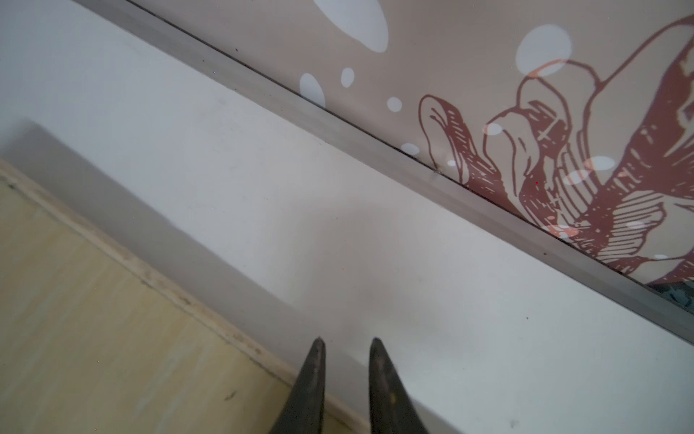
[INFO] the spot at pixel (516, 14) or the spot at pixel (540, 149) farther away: The spot at pixel (540, 149)
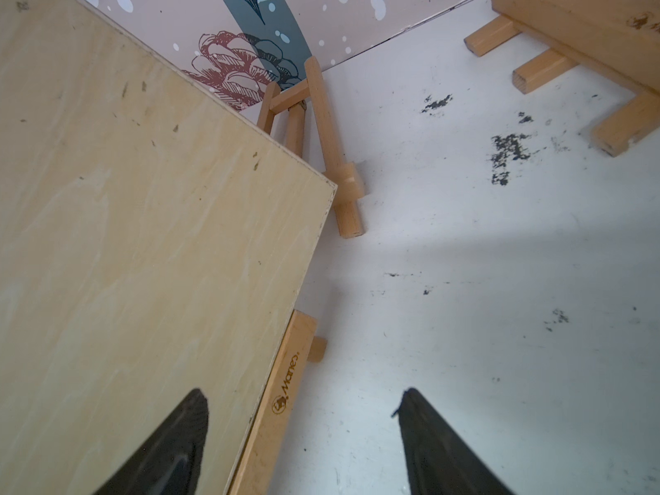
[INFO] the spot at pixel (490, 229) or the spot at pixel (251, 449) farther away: The spot at pixel (490, 229)
